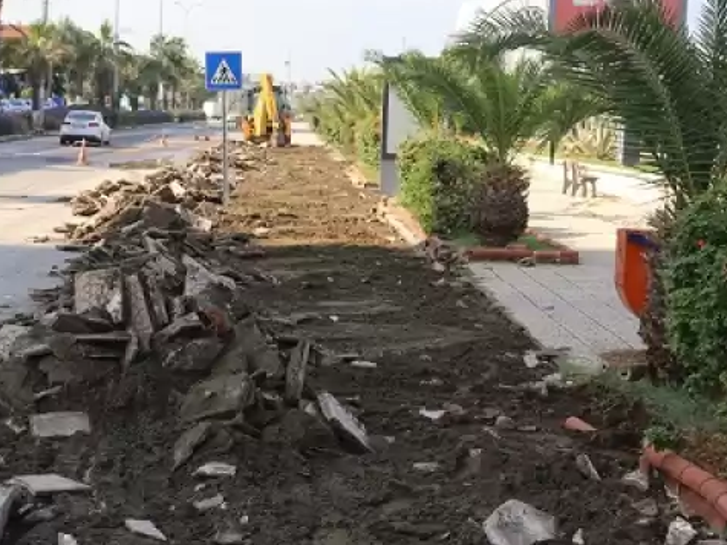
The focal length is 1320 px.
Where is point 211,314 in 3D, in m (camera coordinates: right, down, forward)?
(-0.93, 0.26, 8.01)

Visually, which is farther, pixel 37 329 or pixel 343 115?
pixel 343 115

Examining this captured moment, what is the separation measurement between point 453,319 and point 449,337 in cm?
112

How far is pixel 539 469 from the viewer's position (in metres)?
6.48

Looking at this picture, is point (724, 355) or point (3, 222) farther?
point (3, 222)

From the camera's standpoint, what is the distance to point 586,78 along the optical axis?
31.2 ft

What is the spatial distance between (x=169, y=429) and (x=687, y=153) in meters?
4.29

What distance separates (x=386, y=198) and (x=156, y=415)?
18.3 metres

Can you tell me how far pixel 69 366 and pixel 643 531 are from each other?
347cm

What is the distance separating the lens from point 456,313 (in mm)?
12336

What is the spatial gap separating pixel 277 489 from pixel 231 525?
1.84 feet

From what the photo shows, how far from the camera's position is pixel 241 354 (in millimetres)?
7548

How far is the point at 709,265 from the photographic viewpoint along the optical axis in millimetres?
6613

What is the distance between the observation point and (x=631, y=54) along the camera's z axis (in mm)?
8970

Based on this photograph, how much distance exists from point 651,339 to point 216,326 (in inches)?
108

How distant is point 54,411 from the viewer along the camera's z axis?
7.29 m

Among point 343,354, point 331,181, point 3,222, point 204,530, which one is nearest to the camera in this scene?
point 204,530

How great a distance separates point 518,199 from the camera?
16855 mm

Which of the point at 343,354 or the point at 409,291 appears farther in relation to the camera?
the point at 409,291

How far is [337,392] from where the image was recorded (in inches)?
322

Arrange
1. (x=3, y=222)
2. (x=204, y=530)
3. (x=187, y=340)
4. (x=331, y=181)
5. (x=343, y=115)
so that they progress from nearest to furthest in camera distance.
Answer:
(x=204, y=530)
(x=187, y=340)
(x=3, y=222)
(x=331, y=181)
(x=343, y=115)

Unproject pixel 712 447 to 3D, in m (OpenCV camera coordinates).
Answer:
(1.67, 0.84, 6.39)

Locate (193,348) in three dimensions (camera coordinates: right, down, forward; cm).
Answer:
(-97, 43, 748)
